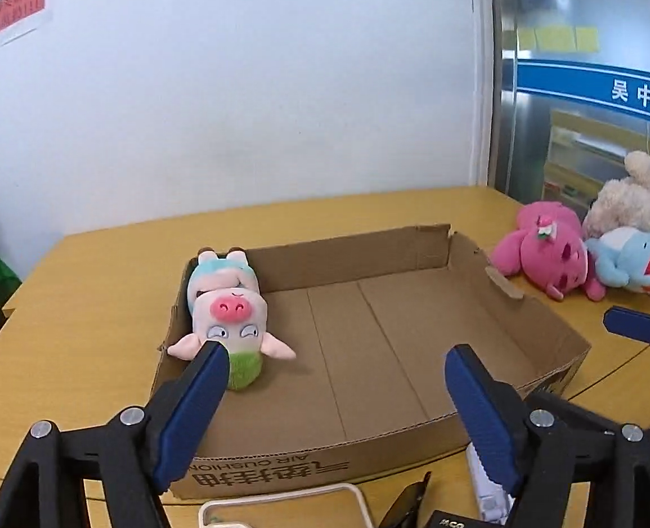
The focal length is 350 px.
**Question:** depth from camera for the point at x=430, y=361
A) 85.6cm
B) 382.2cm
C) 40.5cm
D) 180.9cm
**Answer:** C

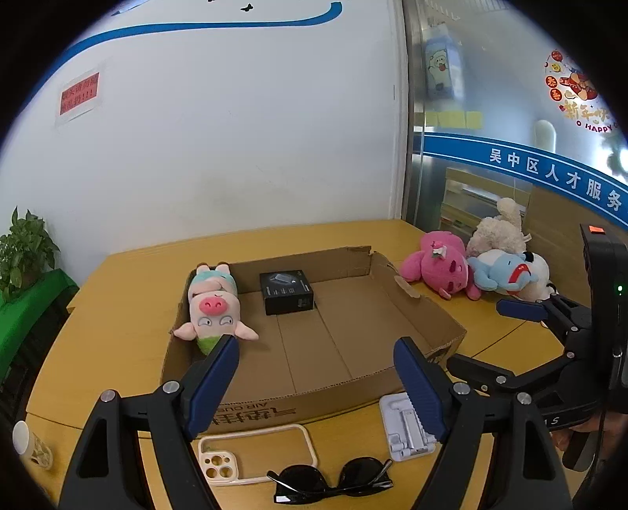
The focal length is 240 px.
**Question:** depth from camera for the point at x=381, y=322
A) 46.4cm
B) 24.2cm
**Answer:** A

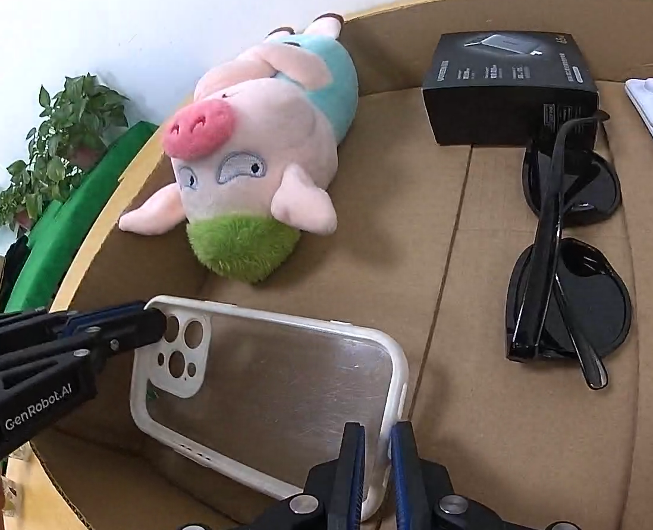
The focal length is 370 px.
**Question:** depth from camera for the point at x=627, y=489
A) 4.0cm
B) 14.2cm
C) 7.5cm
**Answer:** C

